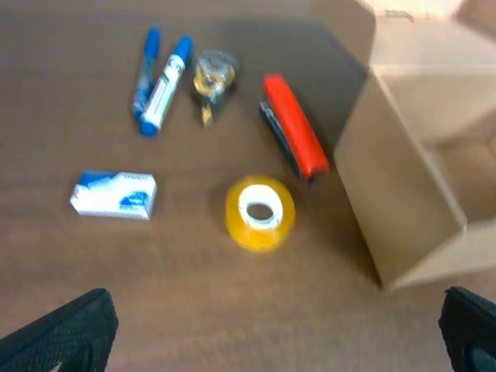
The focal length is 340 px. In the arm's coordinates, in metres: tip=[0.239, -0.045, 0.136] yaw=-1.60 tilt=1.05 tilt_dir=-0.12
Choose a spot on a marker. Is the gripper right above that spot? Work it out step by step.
Marker: at (154, 113)
Going straight down, the gripper lands at: (245, 363)
Gap right in the picture ≈ -0.095 m
Gap up in the picture ≈ 0.193 m
Picture right, in the arm's axes = (cos(yaw), sin(yaw)) = (cos(-1.60), sin(-1.60)) = (-0.029, -1.000)
Picture up, in the arm's axes = (-sin(yaw), cos(yaw)) = (1.000, -0.029)
Move = gap right × picture right + gap up × picture up = -0.095 × (-0.029, -1.000) + 0.193 × (1.000, -0.029) = (0.196, 0.089) m
Target = tip + move = (0.239, -0.045) + (0.196, 0.089) = (0.435, 0.044) m
Distance to move = √(0.196² + 0.089²) = 0.215 m
Lined up (within 0.02 m)? 0.215 ≥ 0.02, so no
